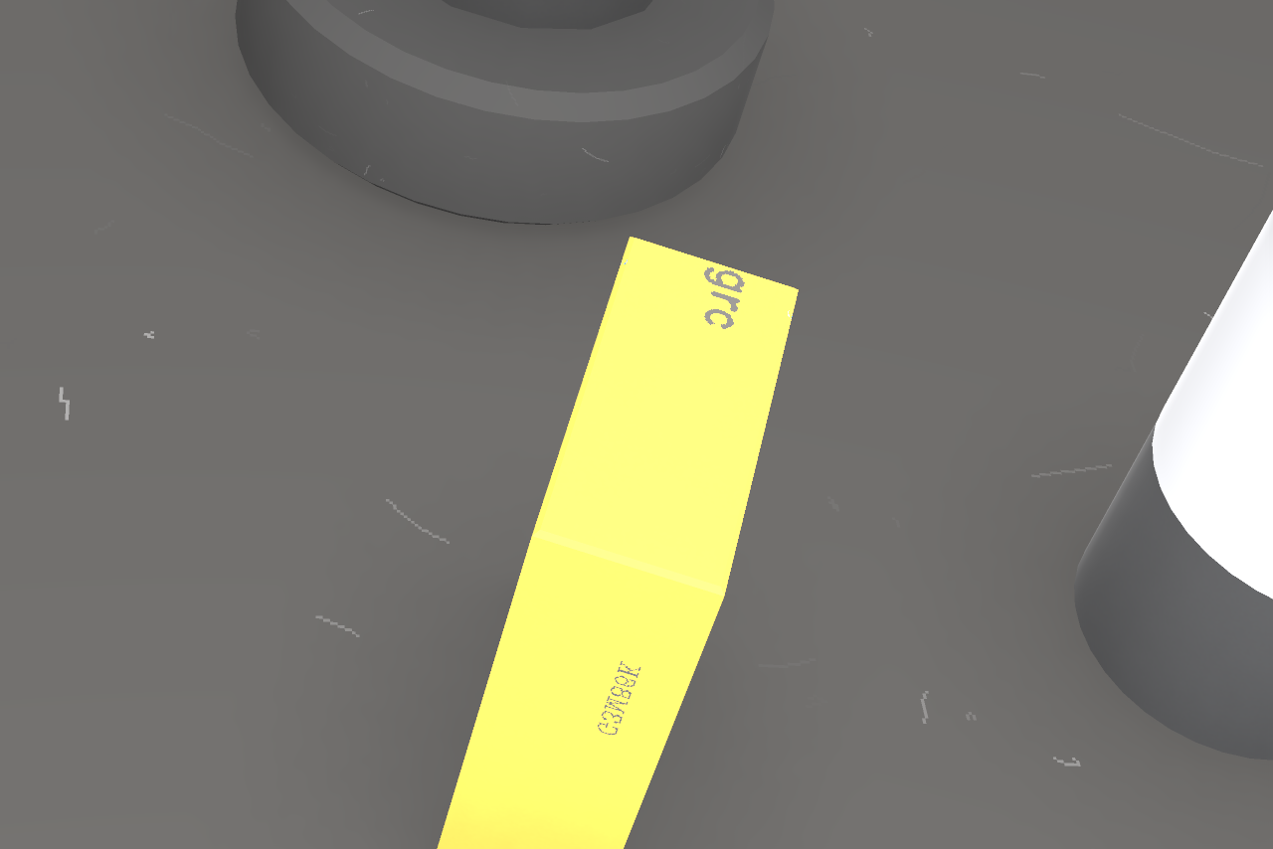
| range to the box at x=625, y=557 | 33.2 centimeters |
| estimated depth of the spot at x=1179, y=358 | 51.9 centimeters |
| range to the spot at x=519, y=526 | 44.5 centimeters |
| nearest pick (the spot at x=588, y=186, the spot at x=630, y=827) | the spot at x=630, y=827 |
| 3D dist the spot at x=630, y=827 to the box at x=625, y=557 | 5.8 centimeters |
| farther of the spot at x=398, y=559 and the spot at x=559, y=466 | the spot at x=398, y=559 |
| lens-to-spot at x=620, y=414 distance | 35.0 centimeters |
